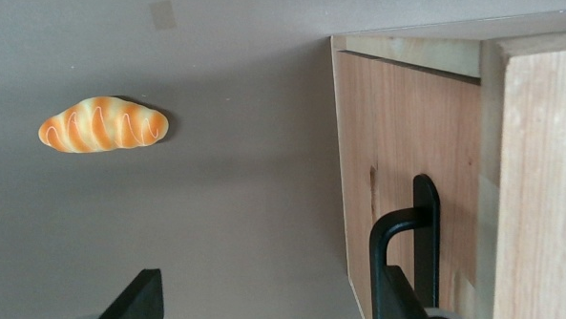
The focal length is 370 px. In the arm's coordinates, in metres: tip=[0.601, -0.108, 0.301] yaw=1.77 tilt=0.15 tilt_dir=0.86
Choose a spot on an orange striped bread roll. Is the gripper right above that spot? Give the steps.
Orange striped bread roll: pixel (97, 124)
Going straight down, the gripper lands at: (262, 111)
Error right in the image ~ -0.177 m
Error up in the image ~ -0.001 m
Image right, in the arm's axes = (cos(yaw), sin(yaw)) = (cos(1.77), sin(1.77)) = (-0.198, 0.980)
Image up, in the arm's axes = (-sin(yaw), cos(yaw)) = (-0.980, -0.198)
Move = error right * image right + error up * image up = -0.177 * (-0.198, 0.980) + (-0.001) * (-0.980, -0.198) = (0.036, -0.173) m
New position = tip + move = (0.601, -0.108) + (0.036, -0.173) = (0.637, -0.281) m
Length of the move = sqrt(0.036**2 + (-0.173)**2) = 0.177 m
Lined up (within 0.02 m)? 0.177 >= 0.02, so no
